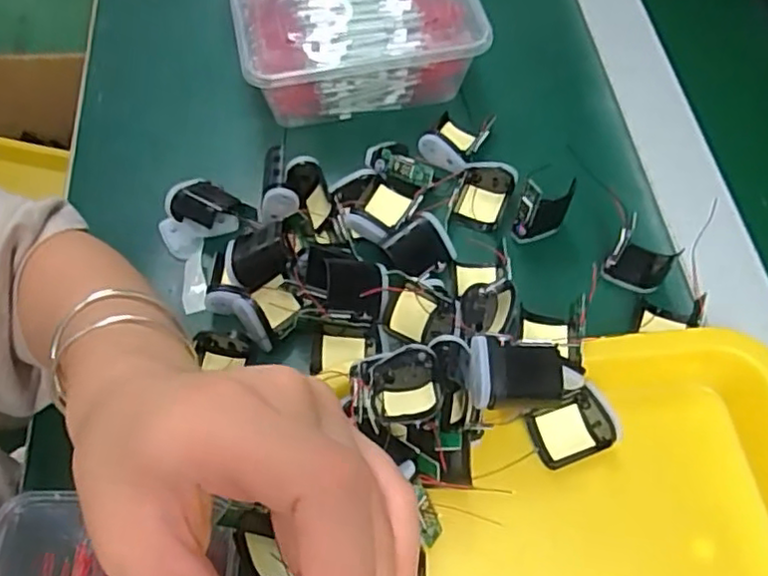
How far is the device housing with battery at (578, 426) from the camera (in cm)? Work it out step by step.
Edges: (534, 449), (611, 408)
Actual size ≈ 4.6 cm
Apparent size = √((611 - 534)² + (449 - 408)²) = 87 px
Focal length ≈ 640 px
Distance = focal length × actual size / apparent size = 640 × 4.6 / 87 = 33.8 cm
